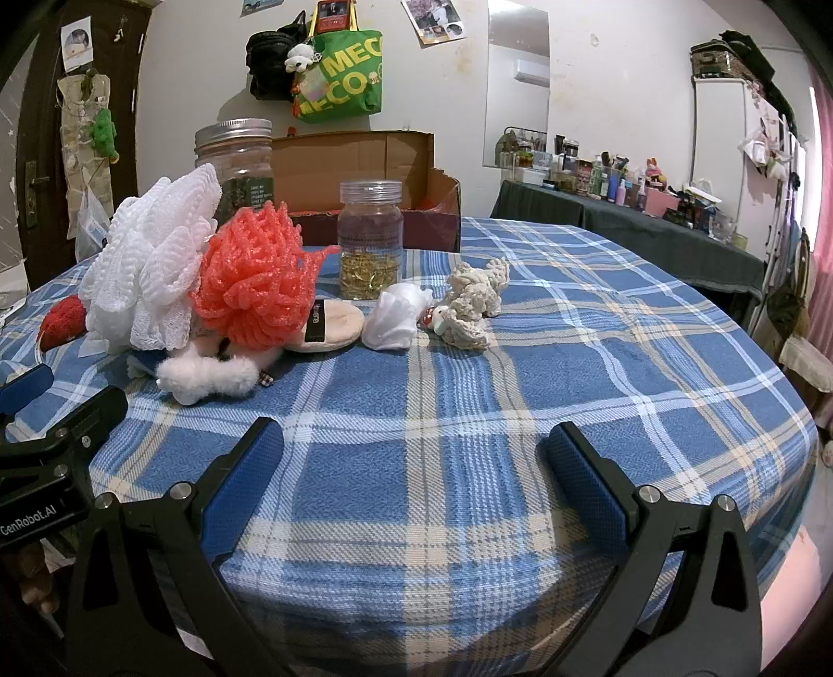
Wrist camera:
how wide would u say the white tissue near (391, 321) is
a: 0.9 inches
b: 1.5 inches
a: 0.9 inches
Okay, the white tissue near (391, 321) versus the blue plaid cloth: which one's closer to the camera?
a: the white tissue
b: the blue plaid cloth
b: the blue plaid cloth
